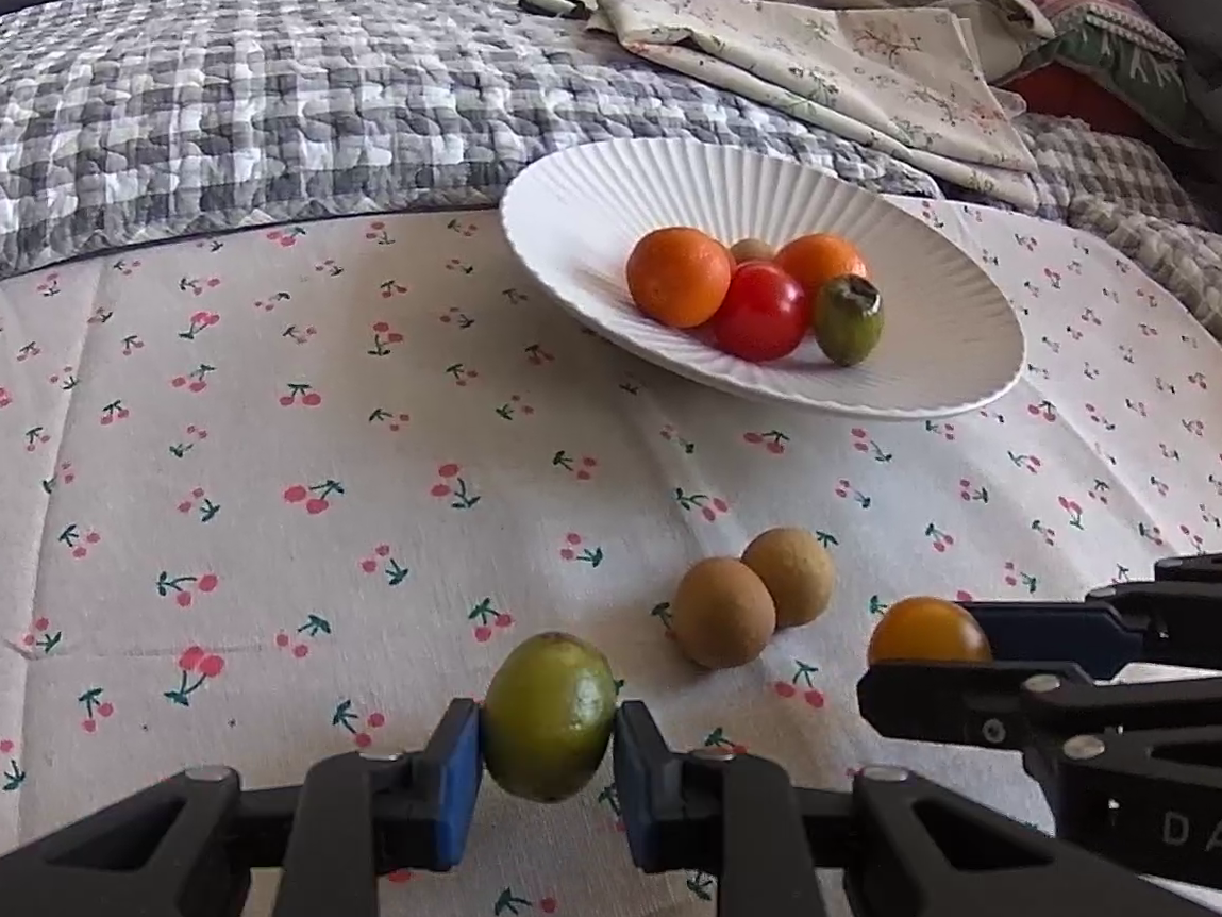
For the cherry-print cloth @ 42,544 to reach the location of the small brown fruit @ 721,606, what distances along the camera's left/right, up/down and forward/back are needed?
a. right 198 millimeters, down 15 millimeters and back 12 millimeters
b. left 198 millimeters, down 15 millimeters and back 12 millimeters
a

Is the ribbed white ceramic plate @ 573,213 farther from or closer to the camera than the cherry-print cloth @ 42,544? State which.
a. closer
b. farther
b

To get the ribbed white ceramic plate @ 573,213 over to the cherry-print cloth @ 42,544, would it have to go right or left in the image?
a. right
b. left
b

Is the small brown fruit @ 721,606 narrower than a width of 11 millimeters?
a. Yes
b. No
b

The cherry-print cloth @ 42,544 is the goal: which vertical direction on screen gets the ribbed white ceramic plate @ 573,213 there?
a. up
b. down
b

